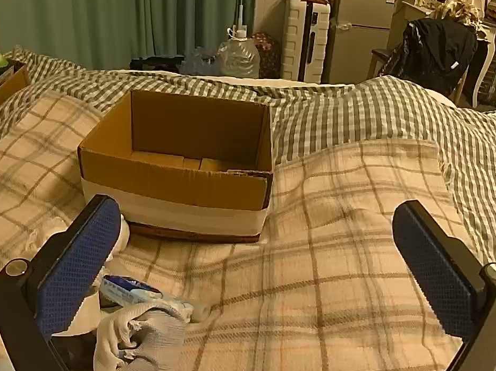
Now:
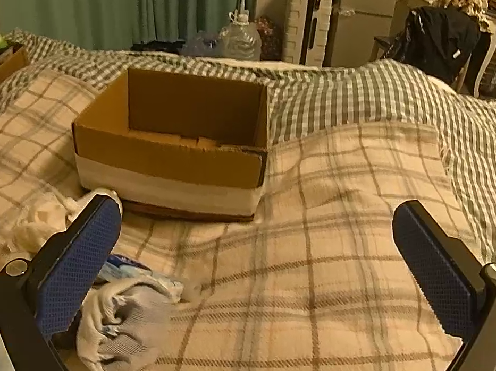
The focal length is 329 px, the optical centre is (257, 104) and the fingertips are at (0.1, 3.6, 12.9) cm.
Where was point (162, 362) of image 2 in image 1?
out of view
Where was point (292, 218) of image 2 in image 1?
[297, 239]
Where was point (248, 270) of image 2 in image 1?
[256, 291]
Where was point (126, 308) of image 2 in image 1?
[141, 333]
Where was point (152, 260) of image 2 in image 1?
[161, 282]
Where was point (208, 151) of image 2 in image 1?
[213, 174]
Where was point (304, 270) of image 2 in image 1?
[311, 289]
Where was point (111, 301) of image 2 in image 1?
[128, 327]
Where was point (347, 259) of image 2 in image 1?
[353, 277]
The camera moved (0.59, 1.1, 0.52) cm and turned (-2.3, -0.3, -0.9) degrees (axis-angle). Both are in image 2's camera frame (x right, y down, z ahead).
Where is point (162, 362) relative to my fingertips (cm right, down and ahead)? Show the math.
Match in image 1: out of view, so can't triangulate
Depth by eye ≈ 17.2 cm
Right of the camera ≈ -6.7 cm
Down from the camera ≈ 18.4 cm
From the fingertips = (right, down, depth) − fingertips = (-6.7, 18.4, 17.2) − (0.1, 3.6, 12.9) = (-6.8, 14.8, 4.3) cm
Would closing now pinch that exact spot? no
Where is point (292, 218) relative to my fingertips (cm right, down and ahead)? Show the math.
Match in image 1: (297, 239)
Lens distortion: small
Without the rotation = (297, 239) rotated by (2.3, 0.3, 0.9) degrees = (296, 225)
Parallax in y = 225 − 218 = 7 px, too small to triangulate
Depth by eye ≈ 32.8 cm
Right of the camera ≈ 3.6 cm
Down from the camera ≈ 12.0 cm
From the fingertips = (right, down, depth) − fingertips = (3.6, 12.0, 32.8) − (0.1, 3.6, 12.9) = (3.5, 8.4, 19.9) cm
Would closing now pinch that exact spot? no
